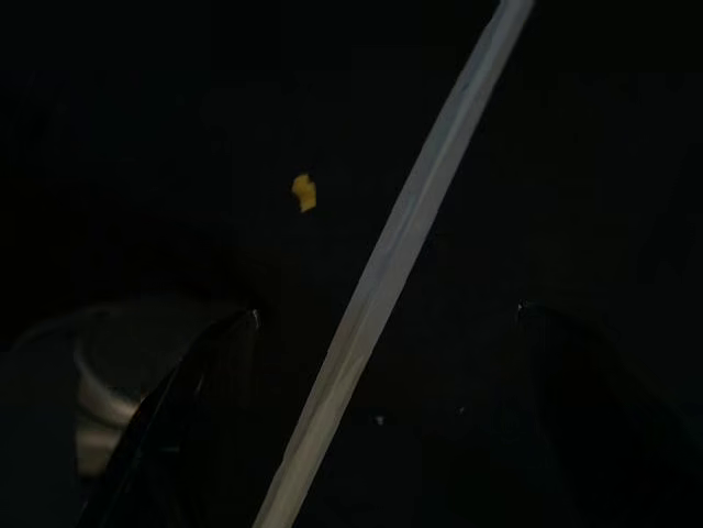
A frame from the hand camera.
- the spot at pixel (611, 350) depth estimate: 82 mm.
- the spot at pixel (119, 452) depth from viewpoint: 71 mm.
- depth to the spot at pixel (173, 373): 83 mm.
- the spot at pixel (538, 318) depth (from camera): 101 mm.
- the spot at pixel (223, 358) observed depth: 85 mm.
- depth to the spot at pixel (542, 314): 102 mm.
